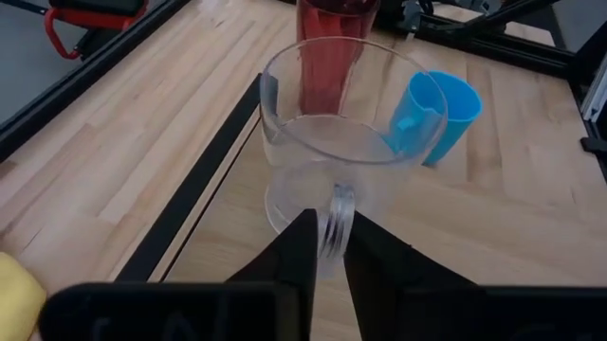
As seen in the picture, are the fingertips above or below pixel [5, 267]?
Above
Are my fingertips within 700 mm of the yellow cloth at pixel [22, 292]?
Yep
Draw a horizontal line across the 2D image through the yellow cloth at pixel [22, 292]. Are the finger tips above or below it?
Above
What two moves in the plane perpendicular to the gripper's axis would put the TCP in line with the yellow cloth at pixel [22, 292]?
Left 250 mm, down 127 mm
